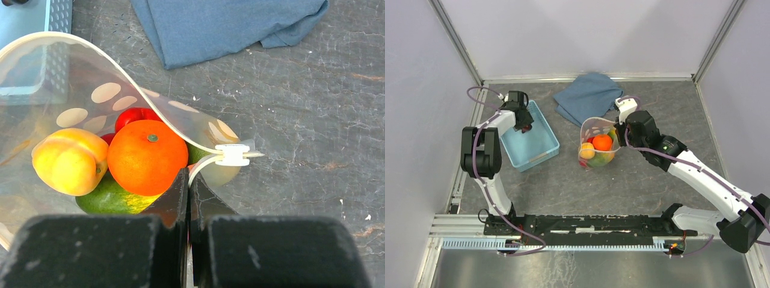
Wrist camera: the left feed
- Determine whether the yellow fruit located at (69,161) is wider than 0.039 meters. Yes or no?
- Yes
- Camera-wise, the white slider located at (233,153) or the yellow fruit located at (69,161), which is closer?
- The white slider
